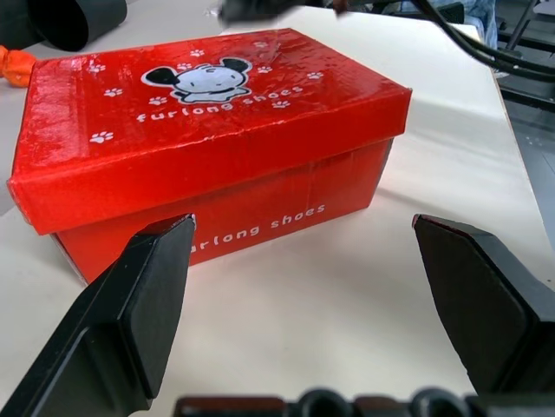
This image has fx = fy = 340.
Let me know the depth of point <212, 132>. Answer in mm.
159
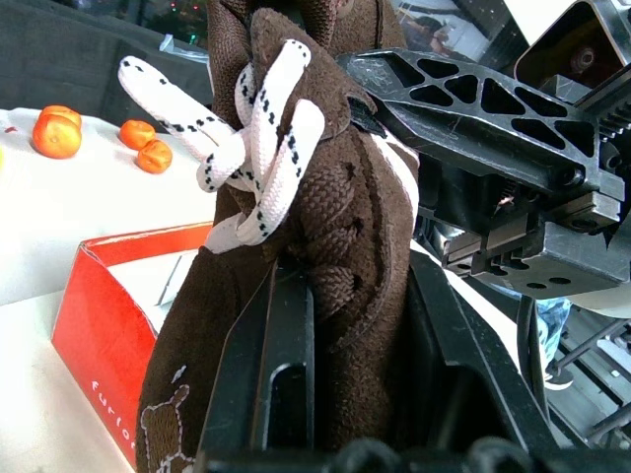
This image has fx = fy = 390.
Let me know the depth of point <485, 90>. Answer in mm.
98
